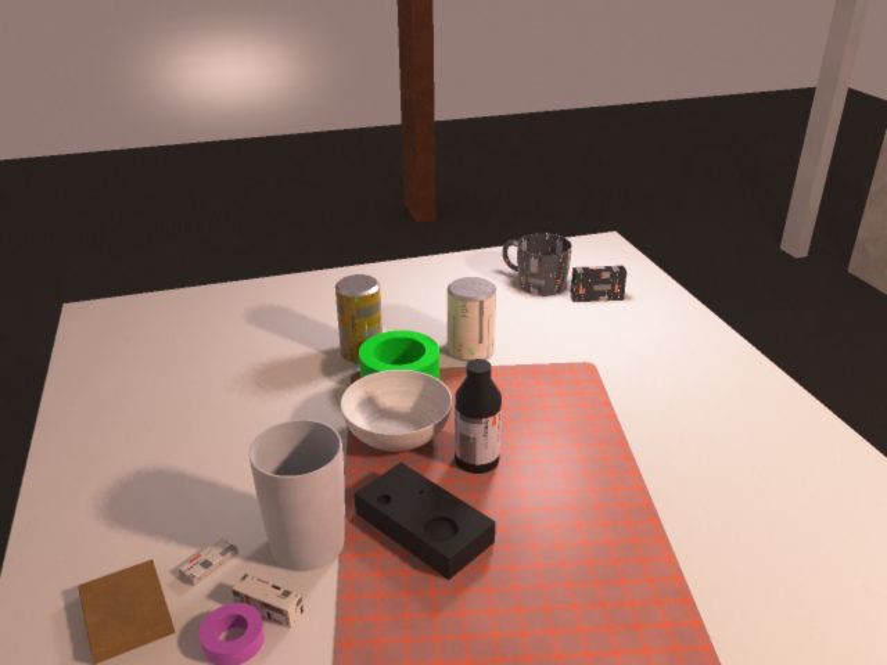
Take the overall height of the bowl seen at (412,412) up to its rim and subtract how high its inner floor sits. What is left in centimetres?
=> 5.2
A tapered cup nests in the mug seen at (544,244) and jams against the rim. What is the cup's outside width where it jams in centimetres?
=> 9.1
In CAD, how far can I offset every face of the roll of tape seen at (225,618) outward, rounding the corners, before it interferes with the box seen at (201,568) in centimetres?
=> 5.9
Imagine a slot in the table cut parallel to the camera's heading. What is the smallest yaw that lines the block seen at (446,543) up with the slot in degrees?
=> 47
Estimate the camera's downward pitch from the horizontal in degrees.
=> 31
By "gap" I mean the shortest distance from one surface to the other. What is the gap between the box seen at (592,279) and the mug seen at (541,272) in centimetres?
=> 1.2
